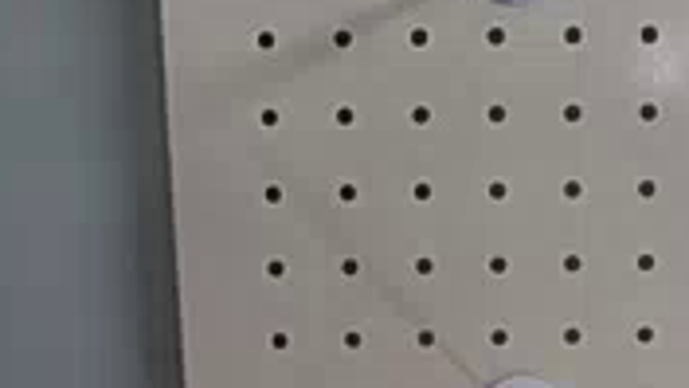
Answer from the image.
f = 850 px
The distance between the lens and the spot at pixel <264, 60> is 13.2 inches.
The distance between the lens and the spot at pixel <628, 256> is 12.6 inches.
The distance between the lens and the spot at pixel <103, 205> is 14.8 inches.
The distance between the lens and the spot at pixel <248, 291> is 13.4 inches.
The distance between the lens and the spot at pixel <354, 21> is 12.9 inches.
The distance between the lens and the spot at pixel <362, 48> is 12.9 inches.
